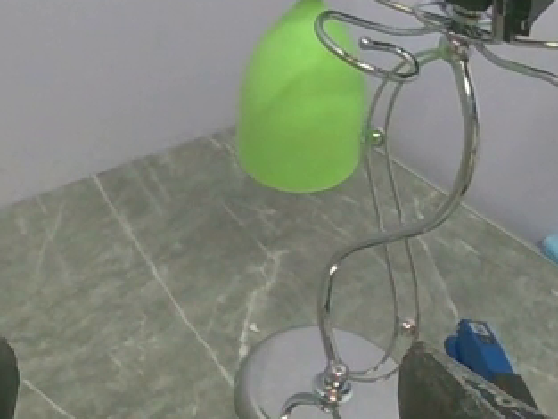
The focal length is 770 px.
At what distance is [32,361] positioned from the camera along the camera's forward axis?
0.581m

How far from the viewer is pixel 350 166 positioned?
48.5cm

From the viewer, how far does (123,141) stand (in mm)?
802

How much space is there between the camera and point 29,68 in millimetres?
669

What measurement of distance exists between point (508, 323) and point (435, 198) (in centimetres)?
19.8

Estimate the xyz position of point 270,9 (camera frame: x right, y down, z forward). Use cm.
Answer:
(-1.1, -21.9, 86.7)

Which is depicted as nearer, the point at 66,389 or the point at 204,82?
the point at 66,389

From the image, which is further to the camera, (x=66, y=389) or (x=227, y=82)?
(x=227, y=82)

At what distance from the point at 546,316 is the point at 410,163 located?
0.303m

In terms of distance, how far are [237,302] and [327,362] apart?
109 mm

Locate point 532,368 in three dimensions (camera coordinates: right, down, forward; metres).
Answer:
(0.226, 0.143, 0.695)

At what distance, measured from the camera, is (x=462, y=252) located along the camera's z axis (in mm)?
819

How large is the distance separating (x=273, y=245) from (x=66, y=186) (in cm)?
21.6

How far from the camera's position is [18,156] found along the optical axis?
708 mm

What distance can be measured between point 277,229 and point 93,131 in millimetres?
207

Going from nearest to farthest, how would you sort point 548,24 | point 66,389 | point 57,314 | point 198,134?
point 66,389 → point 57,314 → point 548,24 → point 198,134

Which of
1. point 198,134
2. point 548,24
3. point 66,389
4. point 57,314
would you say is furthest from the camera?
point 198,134

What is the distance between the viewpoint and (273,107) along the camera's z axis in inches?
17.65

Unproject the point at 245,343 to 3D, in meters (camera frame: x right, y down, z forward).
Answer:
(-0.029, 0.113, 0.644)

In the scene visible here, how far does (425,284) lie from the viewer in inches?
29.94

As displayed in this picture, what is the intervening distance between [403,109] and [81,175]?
1.365ft

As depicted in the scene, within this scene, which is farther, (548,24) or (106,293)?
(548,24)

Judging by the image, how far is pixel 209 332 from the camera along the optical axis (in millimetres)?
645
